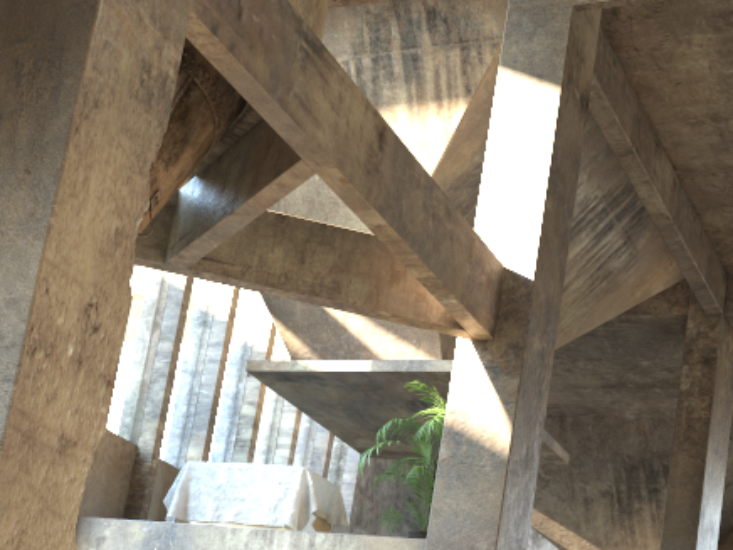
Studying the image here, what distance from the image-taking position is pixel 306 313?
1622cm

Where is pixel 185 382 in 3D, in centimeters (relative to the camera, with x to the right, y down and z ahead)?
(-672, 397, 5489)

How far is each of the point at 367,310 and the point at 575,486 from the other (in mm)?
13720

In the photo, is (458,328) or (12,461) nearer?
(12,461)

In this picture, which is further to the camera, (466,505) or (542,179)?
(542,179)

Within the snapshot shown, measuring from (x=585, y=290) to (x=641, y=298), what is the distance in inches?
51.8

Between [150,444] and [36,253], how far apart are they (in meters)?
9.89

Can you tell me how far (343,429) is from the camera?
696 inches

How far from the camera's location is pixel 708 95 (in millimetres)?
15849

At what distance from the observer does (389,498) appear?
69.6 feet

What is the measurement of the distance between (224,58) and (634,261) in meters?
10.9

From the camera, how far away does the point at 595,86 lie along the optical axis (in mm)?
14904

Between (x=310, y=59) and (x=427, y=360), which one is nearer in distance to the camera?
(x=310, y=59)

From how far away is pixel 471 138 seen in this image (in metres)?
15.3

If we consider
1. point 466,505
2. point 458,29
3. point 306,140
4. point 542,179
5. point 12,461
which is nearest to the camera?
point 12,461

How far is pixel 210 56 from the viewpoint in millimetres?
8848

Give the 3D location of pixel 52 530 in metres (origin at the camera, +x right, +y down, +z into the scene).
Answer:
(-1.24, 1.00, 5.70)

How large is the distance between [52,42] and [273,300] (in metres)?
10.3

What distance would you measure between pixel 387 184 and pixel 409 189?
0.38 meters

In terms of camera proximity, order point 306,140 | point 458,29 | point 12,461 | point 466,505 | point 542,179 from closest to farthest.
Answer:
point 12,461 → point 306,140 → point 466,505 → point 542,179 → point 458,29

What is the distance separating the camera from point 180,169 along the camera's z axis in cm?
1016

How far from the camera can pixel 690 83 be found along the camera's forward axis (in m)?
15.7

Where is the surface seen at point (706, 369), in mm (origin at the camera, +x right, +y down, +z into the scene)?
(4343, 1240, 19500)
